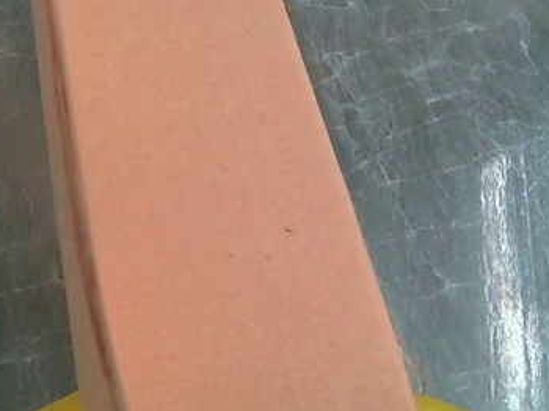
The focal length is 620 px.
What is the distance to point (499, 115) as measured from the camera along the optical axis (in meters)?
0.226

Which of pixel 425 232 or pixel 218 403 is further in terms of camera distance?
pixel 425 232

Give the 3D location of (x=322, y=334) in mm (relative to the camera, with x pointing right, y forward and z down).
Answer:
(6, 73, 15)

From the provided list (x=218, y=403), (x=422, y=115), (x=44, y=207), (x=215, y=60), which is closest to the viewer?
(x=218, y=403)

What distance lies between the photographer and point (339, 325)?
74 mm

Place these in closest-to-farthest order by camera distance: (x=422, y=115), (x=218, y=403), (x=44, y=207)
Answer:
(x=218, y=403), (x=44, y=207), (x=422, y=115)

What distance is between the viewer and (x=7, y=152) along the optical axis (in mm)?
204

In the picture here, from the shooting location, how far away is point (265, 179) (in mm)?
82

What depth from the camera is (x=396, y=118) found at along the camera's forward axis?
0.222 metres

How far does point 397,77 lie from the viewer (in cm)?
22.7

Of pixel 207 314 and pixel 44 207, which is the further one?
pixel 44 207

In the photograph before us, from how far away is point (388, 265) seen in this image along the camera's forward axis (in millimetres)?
206

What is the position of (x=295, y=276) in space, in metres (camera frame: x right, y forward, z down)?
(0.003, 0.076, 0.009)

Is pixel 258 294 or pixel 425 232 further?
pixel 425 232

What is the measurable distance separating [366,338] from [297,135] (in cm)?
2.9

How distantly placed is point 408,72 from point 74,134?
17.3cm

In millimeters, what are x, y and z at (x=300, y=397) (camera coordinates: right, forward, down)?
(3, 69, 21)

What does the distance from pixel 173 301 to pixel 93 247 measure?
1.1cm

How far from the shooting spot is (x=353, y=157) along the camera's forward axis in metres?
0.216

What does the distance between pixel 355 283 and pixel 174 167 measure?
0.027m

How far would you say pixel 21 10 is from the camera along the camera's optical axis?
0.221 metres
